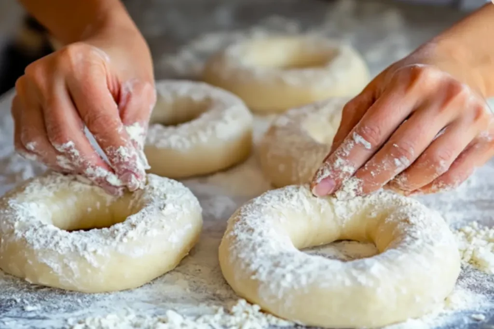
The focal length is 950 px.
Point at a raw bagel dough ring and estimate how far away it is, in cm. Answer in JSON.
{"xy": [287, 71], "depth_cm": 68.7}
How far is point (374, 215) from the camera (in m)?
0.504
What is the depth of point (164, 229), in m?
0.492
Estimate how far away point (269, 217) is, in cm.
49.2
